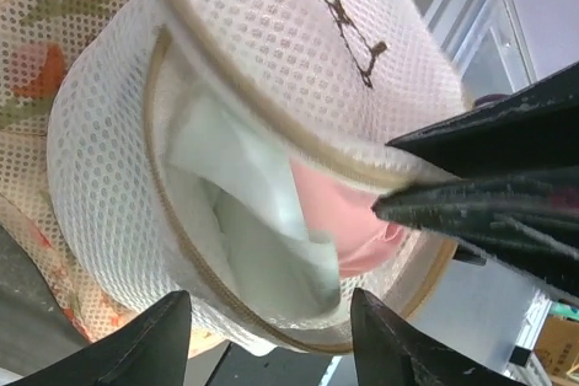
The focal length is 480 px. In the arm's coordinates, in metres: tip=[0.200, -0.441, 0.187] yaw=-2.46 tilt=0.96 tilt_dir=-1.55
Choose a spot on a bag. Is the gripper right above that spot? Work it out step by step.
Bag: at (299, 49)
Where the gripper would land: (263, 300)
Offset right in the image ~ 0.009 m
Offset up in the image ~ 0.075 m
Image right, in the arm's axes = (cos(yaw), sin(yaw)) = (cos(-2.46), sin(-2.46)) = (-0.777, -0.630)
Image up, in the arm's axes = (-sin(yaw), cos(yaw)) = (0.630, -0.777)
Move = offset right * image right + offset up * image up = 0.009 * (-0.777, -0.630) + 0.075 * (0.630, -0.777) = (0.040, -0.064) m
Target = tip + move = (0.200, -0.441) + (0.040, -0.064) = (0.240, -0.505) m
Length of the move = sqrt(0.040**2 + (-0.064)**2) = 0.075 m
Lined up (within 0.02 m)? 0.075 >= 0.02, so no
